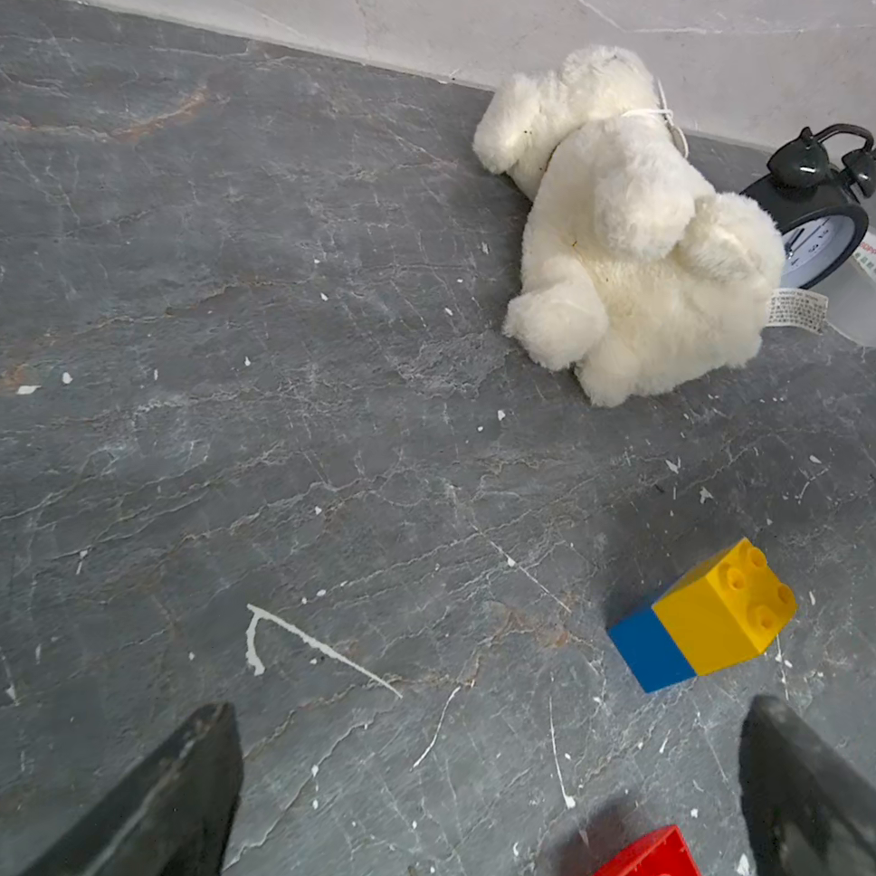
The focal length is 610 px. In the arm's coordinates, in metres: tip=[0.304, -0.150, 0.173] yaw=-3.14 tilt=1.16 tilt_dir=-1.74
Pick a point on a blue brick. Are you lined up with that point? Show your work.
Blue brick: pixel (645, 642)
Spot straight below the gripper: (322, 831)
Error right in the image: about 0.129 m
Error up in the image: about 0.068 m
Image right, in the arm's axes = (cos(yaw), sin(yaw)) = (cos(-3.14), sin(-3.14)) = (-1.000, -0.002)
Image up, in the arm's axes = (-sin(yaw), cos(yaw)) = (0.002, -1.000)
Move = error right * image right + error up * image up = 0.129 * (-1.000, -0.002) + 0.068 * (0.002, -1.000) = (-0.129, -0.068) m
Target = tip + move = (0.304, -0.150) + (-0.129, -0.068) = (0.175, -0.218) m
Distance to move = sqrt((-0.129)^2 + (-0.068)^2) = 0.146 m
Lined up (within 0.02 m)? 0.146 >= 0.02, so no
